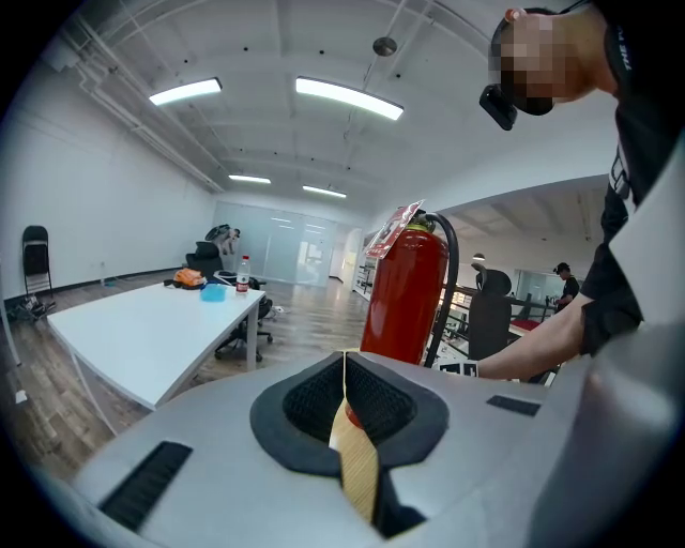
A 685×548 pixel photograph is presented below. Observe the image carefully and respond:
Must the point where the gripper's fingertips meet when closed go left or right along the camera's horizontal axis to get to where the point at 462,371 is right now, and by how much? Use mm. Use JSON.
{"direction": "right", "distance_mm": 221}

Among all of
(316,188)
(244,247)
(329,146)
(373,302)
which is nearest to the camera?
(373,302)

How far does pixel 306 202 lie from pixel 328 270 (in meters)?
2.468

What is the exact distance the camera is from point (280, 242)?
516.2cm

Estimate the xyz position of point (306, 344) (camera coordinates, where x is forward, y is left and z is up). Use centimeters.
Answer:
(186.2, 45.4, -86.2)

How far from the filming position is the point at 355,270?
573.0 cm

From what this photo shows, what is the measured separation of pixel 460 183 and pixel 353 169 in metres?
3.269

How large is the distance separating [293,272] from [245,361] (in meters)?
4.247

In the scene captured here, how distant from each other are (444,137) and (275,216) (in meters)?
5.084

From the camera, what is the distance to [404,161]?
339.8 cm

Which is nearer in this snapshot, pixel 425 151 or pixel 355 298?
pixel 425 151

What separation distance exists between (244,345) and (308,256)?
416.3cm

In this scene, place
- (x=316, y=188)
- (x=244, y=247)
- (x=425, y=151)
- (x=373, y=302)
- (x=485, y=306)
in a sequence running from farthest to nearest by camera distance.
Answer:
(x=244, y=247) > (x=316, y=188) > (x=425, y=151) > (x=485, y=306) > (x=373, y=302)

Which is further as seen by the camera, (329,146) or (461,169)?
(329,146)

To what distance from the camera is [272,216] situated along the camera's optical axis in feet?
16.484

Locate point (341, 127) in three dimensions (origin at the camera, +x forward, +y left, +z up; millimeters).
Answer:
(2678, 39, 3018)

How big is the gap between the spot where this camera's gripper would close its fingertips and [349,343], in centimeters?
216.5

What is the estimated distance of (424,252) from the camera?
0.804 feet

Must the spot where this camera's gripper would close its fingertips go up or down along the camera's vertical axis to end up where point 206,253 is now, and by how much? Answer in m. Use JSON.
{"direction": "up", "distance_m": 0.259}

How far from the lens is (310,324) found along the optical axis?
2.436 metres

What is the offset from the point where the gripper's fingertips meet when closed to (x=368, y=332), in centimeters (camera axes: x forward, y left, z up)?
(19.8, -4.1, -6.3)

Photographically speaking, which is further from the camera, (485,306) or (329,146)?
(329,146)

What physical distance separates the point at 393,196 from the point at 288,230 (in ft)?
11.350

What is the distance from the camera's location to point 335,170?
4365 millimetres

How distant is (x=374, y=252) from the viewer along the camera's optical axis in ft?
1.006

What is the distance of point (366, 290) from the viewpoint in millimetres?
5267

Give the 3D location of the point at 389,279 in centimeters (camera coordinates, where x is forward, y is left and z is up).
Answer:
(27.3, -7.8, -1.1)
